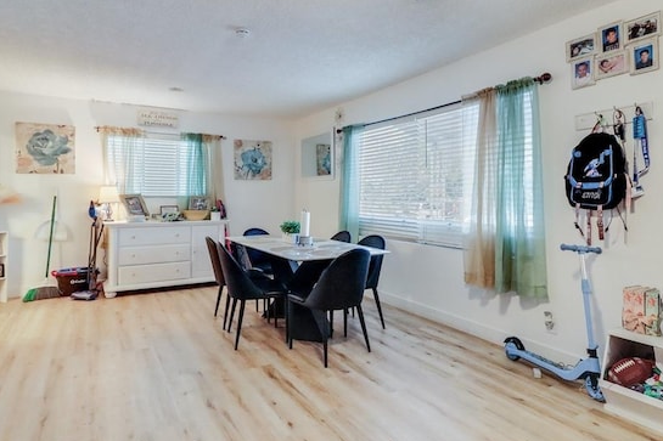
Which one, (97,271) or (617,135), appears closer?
(617,135)

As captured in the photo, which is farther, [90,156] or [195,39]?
[90,156]

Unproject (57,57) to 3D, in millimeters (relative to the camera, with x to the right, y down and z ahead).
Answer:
(-2280, -1357, 3265)

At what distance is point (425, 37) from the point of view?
3017 millimetres

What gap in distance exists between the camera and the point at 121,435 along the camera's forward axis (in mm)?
1960

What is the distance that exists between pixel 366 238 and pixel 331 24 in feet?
6.47

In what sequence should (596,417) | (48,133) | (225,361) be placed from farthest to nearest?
(48,133) > (225,361) > (596,417)

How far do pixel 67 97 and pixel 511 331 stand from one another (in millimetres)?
5194

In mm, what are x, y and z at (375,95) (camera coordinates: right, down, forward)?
(483, -1401, 4575)

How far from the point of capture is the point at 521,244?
3.04 meters

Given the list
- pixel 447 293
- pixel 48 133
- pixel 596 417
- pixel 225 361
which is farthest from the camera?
pixel 48 133

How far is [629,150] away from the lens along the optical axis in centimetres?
254

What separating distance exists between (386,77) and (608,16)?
1820mm

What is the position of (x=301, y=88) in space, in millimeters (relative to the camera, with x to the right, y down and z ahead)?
(-330, -1416, 4328)

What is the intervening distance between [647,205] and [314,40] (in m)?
2.41

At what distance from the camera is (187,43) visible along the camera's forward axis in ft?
9.91

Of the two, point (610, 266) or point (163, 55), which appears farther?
point (163, 55)

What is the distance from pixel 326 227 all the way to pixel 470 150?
245 centimetres

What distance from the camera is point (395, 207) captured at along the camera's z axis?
4.35m

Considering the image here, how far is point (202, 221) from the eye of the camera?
16.7 ft

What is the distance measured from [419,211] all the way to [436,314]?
99cm

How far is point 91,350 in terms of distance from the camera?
302cm

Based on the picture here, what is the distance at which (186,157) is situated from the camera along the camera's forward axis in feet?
17.6
